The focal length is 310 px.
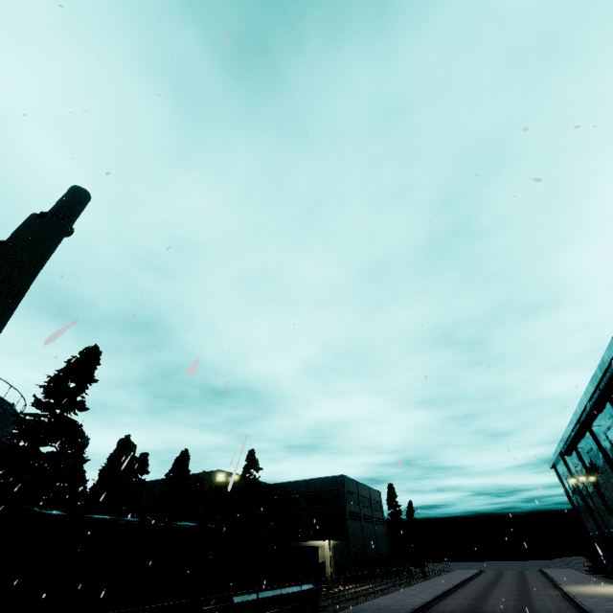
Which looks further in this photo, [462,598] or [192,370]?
[462,598]

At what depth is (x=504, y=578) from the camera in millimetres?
49469

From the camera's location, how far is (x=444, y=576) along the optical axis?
55.0 m

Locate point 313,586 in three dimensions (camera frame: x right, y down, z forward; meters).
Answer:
(0.58, 22.45, 24.56)

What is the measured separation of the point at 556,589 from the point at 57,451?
5250 centimetres

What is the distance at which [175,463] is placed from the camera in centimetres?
4212

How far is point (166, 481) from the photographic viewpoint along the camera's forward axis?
39.7 m

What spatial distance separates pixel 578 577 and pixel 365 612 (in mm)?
44631

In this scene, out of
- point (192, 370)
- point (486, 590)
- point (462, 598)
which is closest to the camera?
point (192, 370)

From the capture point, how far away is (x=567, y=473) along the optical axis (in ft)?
168

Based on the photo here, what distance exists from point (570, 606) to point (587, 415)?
53.4 feet

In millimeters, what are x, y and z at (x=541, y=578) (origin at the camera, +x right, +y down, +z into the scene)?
(36393, 42175, 47438)

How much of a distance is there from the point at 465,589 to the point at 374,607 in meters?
21.3

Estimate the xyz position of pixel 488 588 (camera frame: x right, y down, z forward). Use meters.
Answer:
(22.50, 34.97, 38.00)

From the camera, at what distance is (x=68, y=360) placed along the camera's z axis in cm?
2380

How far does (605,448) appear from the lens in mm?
33531

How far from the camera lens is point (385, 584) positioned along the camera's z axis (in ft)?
140

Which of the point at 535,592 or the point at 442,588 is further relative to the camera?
the point at 442,588

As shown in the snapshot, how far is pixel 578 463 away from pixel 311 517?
43.1 meters

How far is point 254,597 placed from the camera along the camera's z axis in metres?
19.0

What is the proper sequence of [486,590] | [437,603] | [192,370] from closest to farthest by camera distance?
[192,370] < [437,603] < [486,590]

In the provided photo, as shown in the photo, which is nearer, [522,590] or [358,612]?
[358,612]

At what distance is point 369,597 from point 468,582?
82.5 ft
